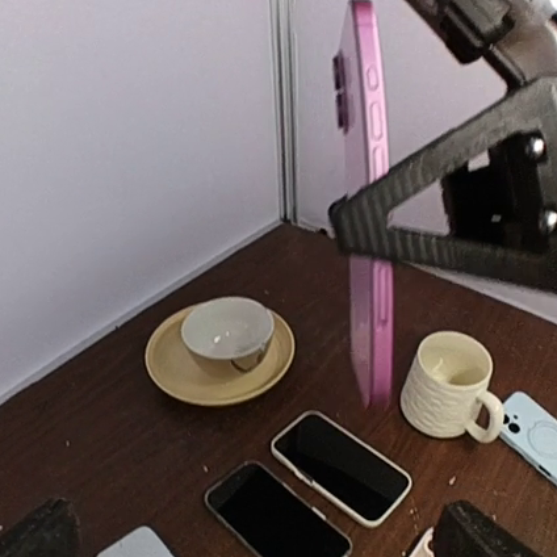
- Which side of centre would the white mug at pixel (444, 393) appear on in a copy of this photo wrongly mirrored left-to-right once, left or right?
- left
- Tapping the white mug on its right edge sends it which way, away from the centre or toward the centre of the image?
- toward the centre
